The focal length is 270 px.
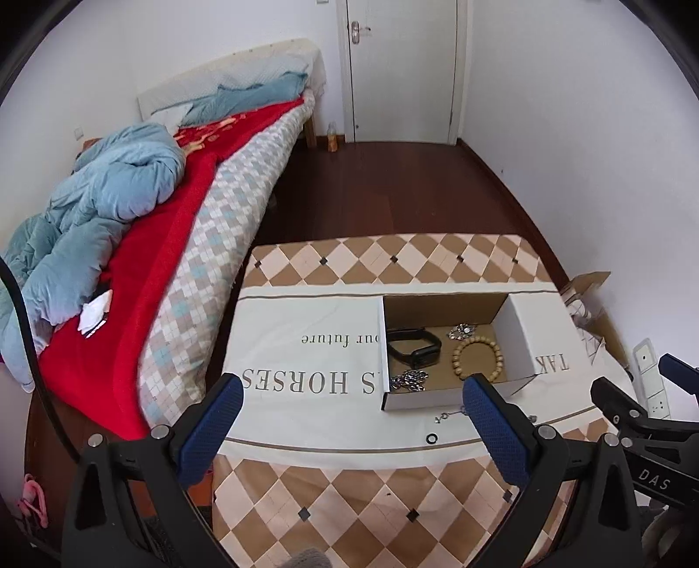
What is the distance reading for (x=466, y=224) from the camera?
121.8cm

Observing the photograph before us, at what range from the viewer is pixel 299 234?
47.84 inches

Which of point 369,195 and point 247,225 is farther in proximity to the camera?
point 369,195

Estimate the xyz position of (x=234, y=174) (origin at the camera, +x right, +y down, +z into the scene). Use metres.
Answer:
(-0.334, -0.350, 0.661)

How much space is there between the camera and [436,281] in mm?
419

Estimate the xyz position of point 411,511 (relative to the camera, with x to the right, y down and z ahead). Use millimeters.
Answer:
(67, 238, 220)

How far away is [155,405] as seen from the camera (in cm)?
29.2

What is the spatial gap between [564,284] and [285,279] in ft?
3.729

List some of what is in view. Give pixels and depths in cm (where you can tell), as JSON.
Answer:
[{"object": "small black ring", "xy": [431, 438]}, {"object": "white printed runner", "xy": [306, 372], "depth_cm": 33.6}, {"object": "white cardboard box", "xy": [385, 341], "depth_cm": 28.0}, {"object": "wooden bead bracelet", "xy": [477, 361]}, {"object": "black watch band", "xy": [413, 348]}, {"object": "red blanket", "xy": [131, 262], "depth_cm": 41.8}]

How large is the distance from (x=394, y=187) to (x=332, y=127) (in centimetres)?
89.5

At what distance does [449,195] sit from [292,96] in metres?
1.116

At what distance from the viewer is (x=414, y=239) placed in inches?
18.97

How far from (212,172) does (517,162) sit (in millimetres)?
1468

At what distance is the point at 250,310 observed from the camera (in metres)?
0.401

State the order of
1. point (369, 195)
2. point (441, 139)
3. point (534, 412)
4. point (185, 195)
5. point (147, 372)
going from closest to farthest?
point (534, 412), point (147, 372), point (185, 195), point (369, 195), point (441, 139)

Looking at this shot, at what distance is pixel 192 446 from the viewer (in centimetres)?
6.2

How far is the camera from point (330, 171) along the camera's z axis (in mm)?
1605

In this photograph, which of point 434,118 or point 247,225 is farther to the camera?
point 434,118
